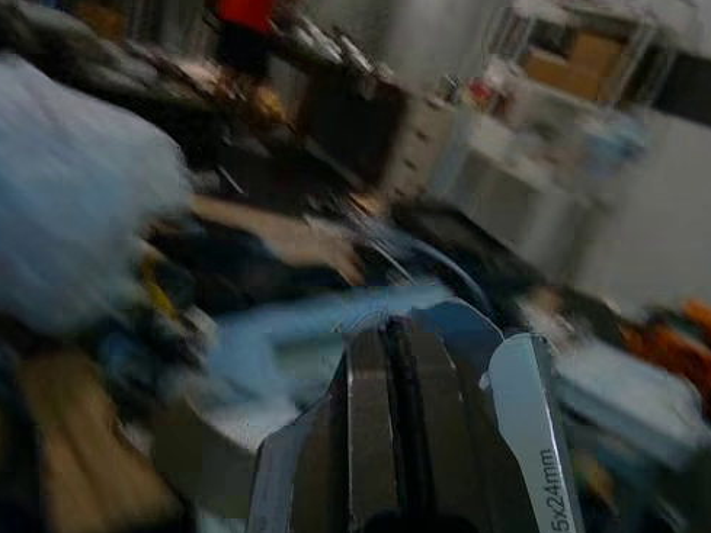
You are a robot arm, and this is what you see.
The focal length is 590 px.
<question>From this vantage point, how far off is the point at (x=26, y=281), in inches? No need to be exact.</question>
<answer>about 12 inches</answer>
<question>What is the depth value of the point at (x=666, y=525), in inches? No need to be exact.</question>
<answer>about 15 inches</answer>
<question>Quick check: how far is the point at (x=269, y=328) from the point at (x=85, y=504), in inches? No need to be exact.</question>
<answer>about 6 inches</answer>
